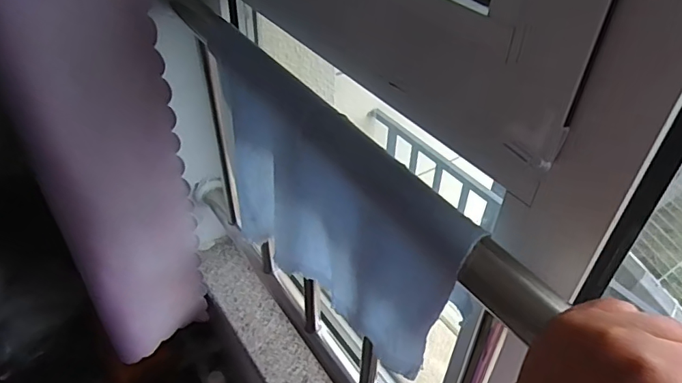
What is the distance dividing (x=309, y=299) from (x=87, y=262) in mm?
318

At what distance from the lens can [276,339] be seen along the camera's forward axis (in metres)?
0.811

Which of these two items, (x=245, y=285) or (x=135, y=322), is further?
(x=245, y=285)

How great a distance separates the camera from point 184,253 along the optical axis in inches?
31.06

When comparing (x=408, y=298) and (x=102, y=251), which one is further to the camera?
(x=102, y=251)

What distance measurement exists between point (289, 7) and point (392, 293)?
0.310 meters

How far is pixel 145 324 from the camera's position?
0.802 metres

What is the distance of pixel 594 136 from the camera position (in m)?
0.274

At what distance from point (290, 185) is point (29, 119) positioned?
33.3 centimetres

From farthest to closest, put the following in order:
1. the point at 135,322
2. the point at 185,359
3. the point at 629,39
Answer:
the point at 185,359
the point at 135,322
the point at 629,39

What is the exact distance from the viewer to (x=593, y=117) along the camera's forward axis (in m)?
0.271

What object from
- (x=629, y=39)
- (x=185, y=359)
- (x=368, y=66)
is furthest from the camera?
(x=185, y=359)

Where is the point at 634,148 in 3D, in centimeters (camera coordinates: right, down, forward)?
(15.7, -2.3, 25.7)

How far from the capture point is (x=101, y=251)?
692 millimetres

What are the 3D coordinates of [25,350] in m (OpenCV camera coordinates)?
(-0.562, 0.284, 0.899)

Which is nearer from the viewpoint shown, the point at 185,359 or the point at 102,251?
the point at 102,251

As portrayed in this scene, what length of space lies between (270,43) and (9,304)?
0.652 meters

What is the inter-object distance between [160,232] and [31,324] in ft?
1.231

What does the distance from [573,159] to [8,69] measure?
57.7cm

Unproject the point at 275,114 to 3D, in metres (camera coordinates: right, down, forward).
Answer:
(-0.063, -0.075, 0.477)

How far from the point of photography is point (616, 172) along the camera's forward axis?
270 mm

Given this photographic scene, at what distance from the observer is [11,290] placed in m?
0.906

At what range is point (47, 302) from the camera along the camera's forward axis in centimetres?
92.0
